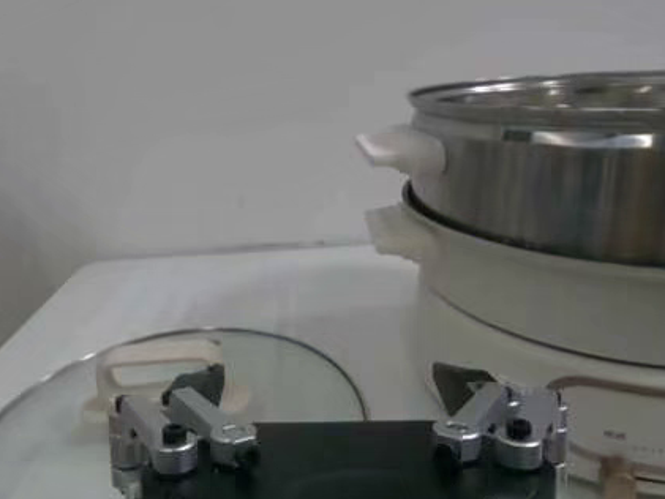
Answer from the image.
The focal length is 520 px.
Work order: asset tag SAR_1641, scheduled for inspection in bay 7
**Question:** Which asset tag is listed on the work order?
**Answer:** SAR_1641

**Question:** How much farther from the viewer is the surface at (27,206) than the surface at (634,387), in cm? No need to be exact.
**Answer:** 40

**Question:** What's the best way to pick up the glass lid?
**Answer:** Grip it by the cream handle on top and lift it gently so the glass doesn't knock against anything.

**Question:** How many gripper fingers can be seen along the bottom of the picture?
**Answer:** There are two gripper fingers.

**Question:** Tell me which of the surface at (256,360) and the cover at (22,453) is more distant from the lens.
**Answer:** surface at (256,360)

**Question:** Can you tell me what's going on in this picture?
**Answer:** A robot gripper faces a white table holding a stacked cooking pot with a steel upper tier on the right and a round glass lid with a cream handle on the left.

